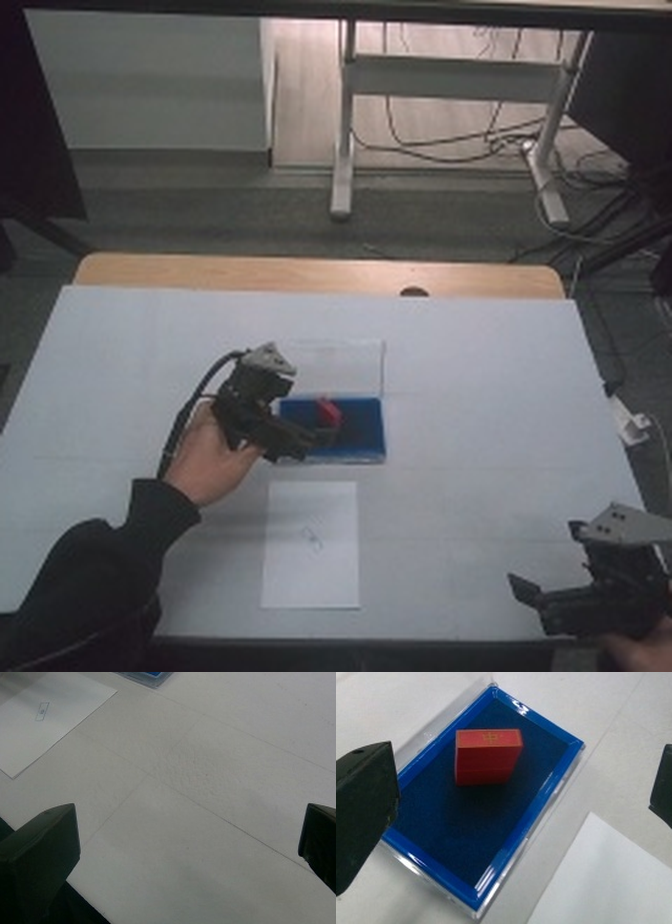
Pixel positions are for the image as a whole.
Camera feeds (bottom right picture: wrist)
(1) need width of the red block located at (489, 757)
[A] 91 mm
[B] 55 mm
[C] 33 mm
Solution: C
